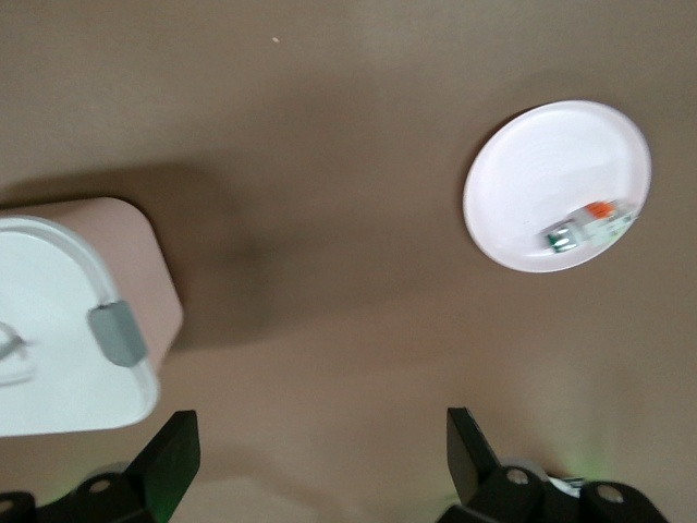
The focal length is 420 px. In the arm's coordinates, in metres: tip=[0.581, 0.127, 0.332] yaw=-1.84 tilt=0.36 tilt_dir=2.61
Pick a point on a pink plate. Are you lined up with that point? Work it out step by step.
Pink plate: at (543, 163)
Going straight down, the gripper lands at: (366, 181)
Error right in the image ≈ 0.187 m
Error up in the image ≈ 0.022 m
Image right, in the arm's axes = (cos(yaw), sin(yaw)) = (cos(-1.84), sin(-1.84)) = (-0.266, -0.964)
Image up, in the arm's axes = (-sin(yaw), cos(yaw)) = (0.964, -0.266)
Move = error right * image right + error up * image up = 0.187 * (-0.266, -0.964) + 0.022 * (0.964, -0.266) = (-0.029, -0.186) m
Goal = tip + move = (0.581, 0.127) + (-0.029, -0.186) = (0.552, -0.059) m
Distance to move = sqrt((-0.029)^2 + (-0.186)^2) = 0.188 m
Lined up (within 0.02 m)? 0.188 >= 0.02, so no
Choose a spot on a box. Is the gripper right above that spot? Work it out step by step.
Box: at (65, 327)
Going straight down, the gripper lands at: (366, 181)
Error right in the image ≈ -0.267 m
Error up in the image ≈ -0.093 m
Image right, in the arm's axes = (cos(yaw), sin(yaw)) = (cos(-1.84), sin(-1.84)) = (-0.266, -0.964)
Image up, in the arm's axes = (-sin(yaw), cos(yaw)) = (0.964, -0.266)
Move = error right * image right + error up * image up = -0.267 * (-0.266, -0.964) + (-0.093) * (0.964, -0.266) = (-0.019, 0.282) m
Goal = tip + move = (0.581, 0.127) + (-0.019, 0.282) = (0.562, 0.409) m
Distance to move = sqrt((-0.019)^2 + 0.282^2) = 0.283 m
Lined up (within 0.02 m)? 0.283 >= 0.02, so no
